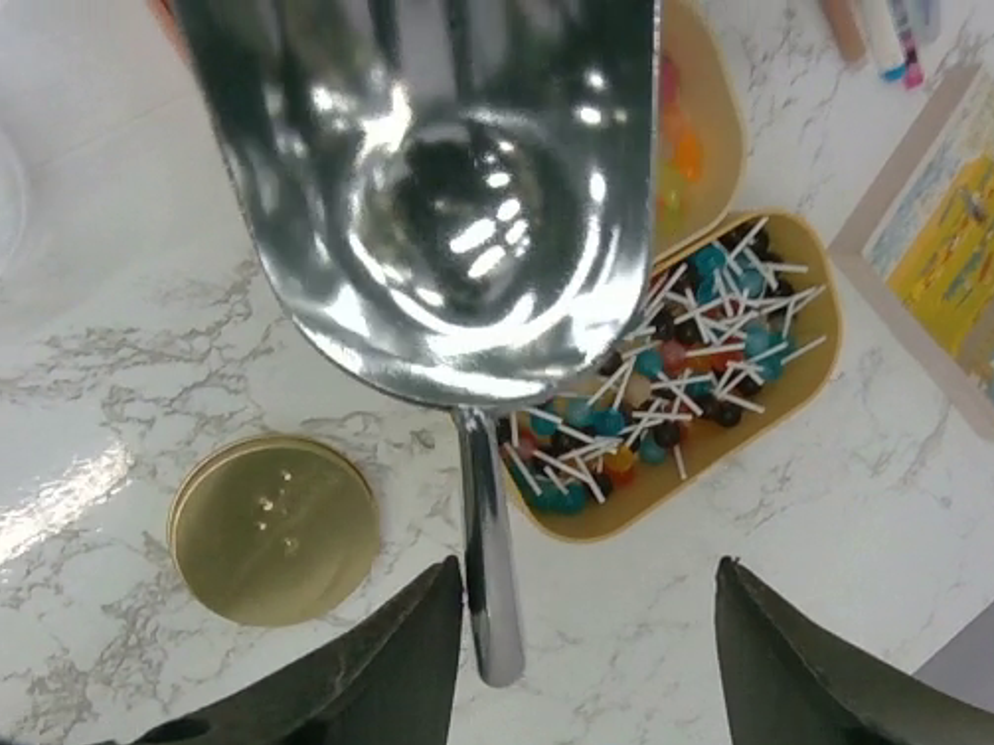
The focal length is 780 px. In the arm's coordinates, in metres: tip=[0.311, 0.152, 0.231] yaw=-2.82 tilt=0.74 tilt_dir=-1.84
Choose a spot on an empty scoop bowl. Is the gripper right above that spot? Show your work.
Empty scoop bowl: pixel (443, 178)
Spot straight below the gripper: (365, 405)
Error right in the image ≈ -0.027 m (as if seen from straight overhead; perspective puts the point's pixel right of the landing spot)
Error up in the image ≈ 0.072 m
Image right, in the arm's axes = (cos(yaw), sin(yaw)) = (cos(-2.82), sin(-2.82)) = (-0.949, -0.316)
Image up, in the arm's axes = (-sin(yaw), cos(yaw)) = (0.316, -0.949)
Move = error right × image right + error up × image up = -0.027 × (-0.949, -0.316) + 0.072 × (0.316, -0.949) = (0.048, -0.060) m
Target = tip + move = (0.311, 0.152) + (0.048, -0.060) = (0.359, 0.092) m
Length of the move = √(0.048² + (-0.060)²) = 0.077 m
Lined up (within 0.02 m)? 0.077 ≥ 0.02, so no
